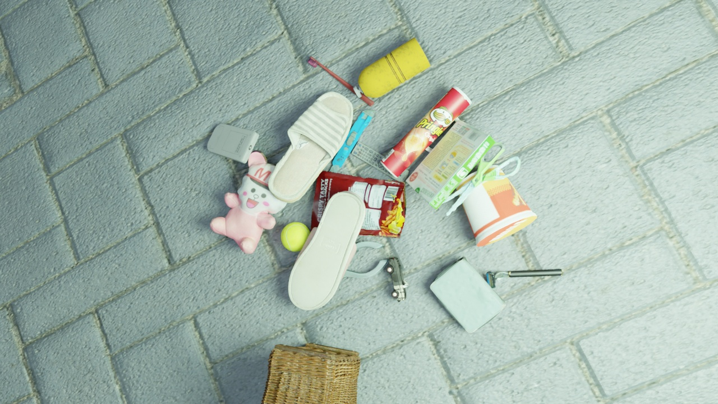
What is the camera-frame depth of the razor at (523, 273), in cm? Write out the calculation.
Edge pixels: (485, 278), (562, 274)
Physical size across the line of sight ≈ 15.1 cm
Size in the image = √((562 − 485)² + (278 − 274)²) = 77 px
Focal length ≈ 510 px
Depth = focal length × physical size ÷ size in the image = 510 × 15.1 ÷ 77 = 100.0 cm
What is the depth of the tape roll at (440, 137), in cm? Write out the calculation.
Edge pixels: (456, 122), (426, 151)
Physical size across the line of sight ≈ 8.8 cm
Size in the image = √((456 − 426)² + (151 − 122)²) = 42 px
Depth = focal length × physical size ÷ size in the image = 510 × 8.8 ÷ 42 = 106.9 cm
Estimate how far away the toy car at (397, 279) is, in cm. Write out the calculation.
Edge pixels: (391, 257), (402, 300)
Physical size across the line of sight ≈ 9.4 cm
Size in the image = √((402 − 391)² + (300 − 257)²) = 44 px
Depth = focal length × physical size ÷ size in the image = 510 × 9.4 ÷ 44 = 109.0 cm
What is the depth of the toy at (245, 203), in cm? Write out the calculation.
Edge pixels: (263, 154), (214, 232)
Physical size across the line of sight ≈ 20.6 cm
Size in the image = √((263 − 214)² + (232 − 154)²) = 92 px
Depth = focal length × physical size ÷ size in the image = 510 × 20.6 ÷ 92 = 114.2 cm
